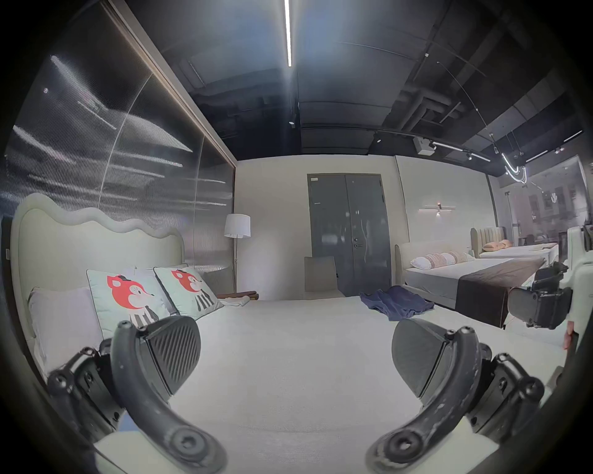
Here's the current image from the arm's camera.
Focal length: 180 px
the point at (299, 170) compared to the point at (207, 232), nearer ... The point at (207, 232)
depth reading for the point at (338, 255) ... 9.8 ft
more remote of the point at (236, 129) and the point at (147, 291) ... The point at (236, 129)
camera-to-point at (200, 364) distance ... 1.5 ft
